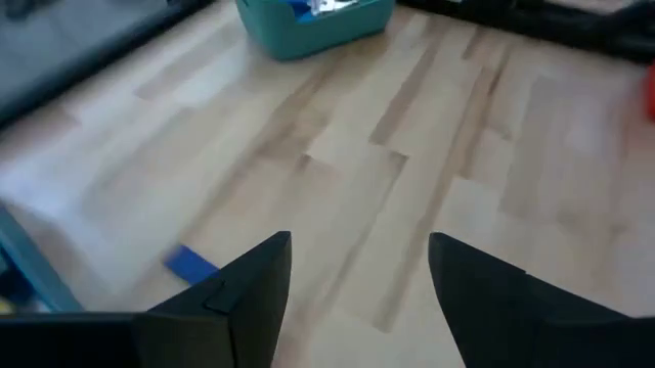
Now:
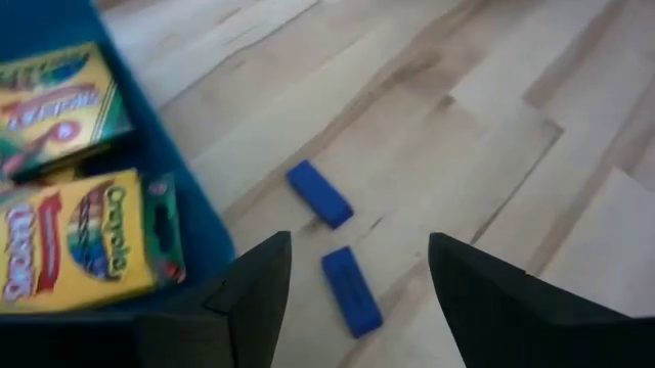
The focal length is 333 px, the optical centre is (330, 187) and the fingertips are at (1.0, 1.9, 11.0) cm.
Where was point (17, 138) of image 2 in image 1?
out of view
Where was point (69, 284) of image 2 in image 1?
out of view
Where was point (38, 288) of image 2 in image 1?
out of view
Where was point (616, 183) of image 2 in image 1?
[456, 187]
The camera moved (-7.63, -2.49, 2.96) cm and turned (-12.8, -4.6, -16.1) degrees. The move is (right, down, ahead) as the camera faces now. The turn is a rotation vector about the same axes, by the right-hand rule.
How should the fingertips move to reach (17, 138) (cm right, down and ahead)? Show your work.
Match in image 1: out of view, so can't triangulate
Depth ≈ 19.6 cm
Right of the camera ≈ -18.7 cm
Down from the camera ≈ -2.9 cm
Offset = (right, down, depth) - fingertips = (-18.7, -2.9, 19.6) - (1.0, 1.9, 11.0) = (-19.7, -4.8, 8.6) cm
Between the fingers? no
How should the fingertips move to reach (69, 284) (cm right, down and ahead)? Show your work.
Match in image 1: out of view, so can't triangulate
Depth ≈ 16.8 cm
Right of the camera ≈ -13.4 cm
Down from the camera ≈ 5.0 cm
Offset = (right, down, depth) - fingertips = (-13.4, 5.0, 16.8) - (1.0, 1.9, 11.0) = (-14.4, 3.1, 5.8) cm
Between the fingers? no
